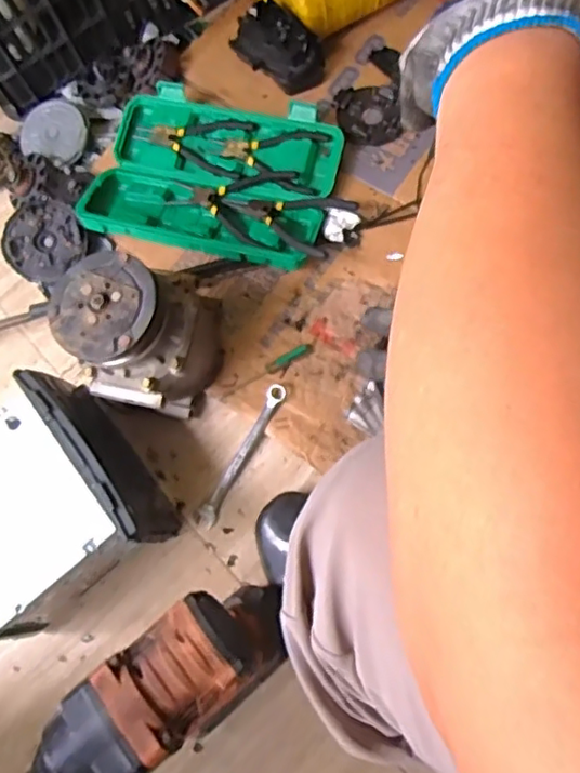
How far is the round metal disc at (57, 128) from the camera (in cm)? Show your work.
Edges: (18, 134), (89, 134)
Physical size ~ 9.4 cm
Apparent size = 89 - 18 = 71 px
Focal length ~ 680 px
Depth = focal length * physical size / apparent size = 680 * 9.4 / 71 = 90.0 cm
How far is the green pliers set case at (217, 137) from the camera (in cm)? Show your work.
Edges: (113, 144), (333, 190)
Physical size ~ 27.8 cm
Apparent size = sqrt((333 - 113)**2 + (190 - 144)**2) = 225 px
Depth = focal length * physical size / apparent size = 680 * 27.8 / 225 = 84.0 cm
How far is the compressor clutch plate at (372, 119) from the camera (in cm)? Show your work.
Edges: (335, 116), (400, 116)
Physical size ~ 8.3 cm
Apparent size = 400 - 335 = 65 px
Depth = focal length * physical size / apparent size = 680 * 8.3 / 65 = 86.8 cm
